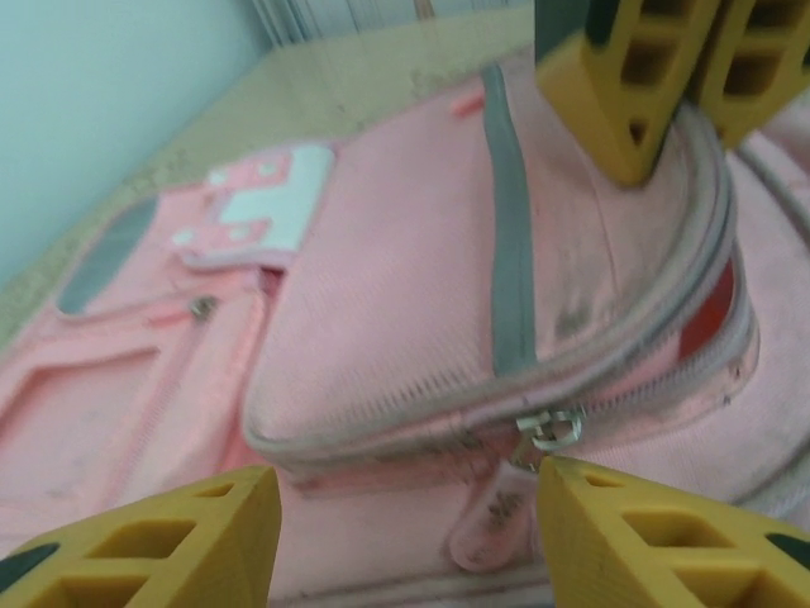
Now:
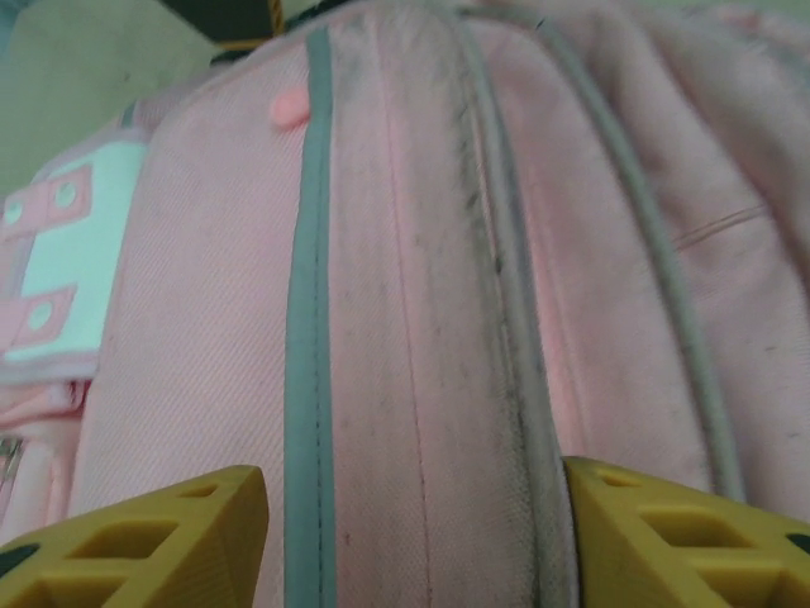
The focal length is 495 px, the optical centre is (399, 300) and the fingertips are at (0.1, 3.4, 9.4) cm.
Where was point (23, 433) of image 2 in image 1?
[221, 295]
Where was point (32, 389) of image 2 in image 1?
[229, 271]
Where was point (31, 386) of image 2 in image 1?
[228, 269]
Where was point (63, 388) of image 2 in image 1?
[259, 272]
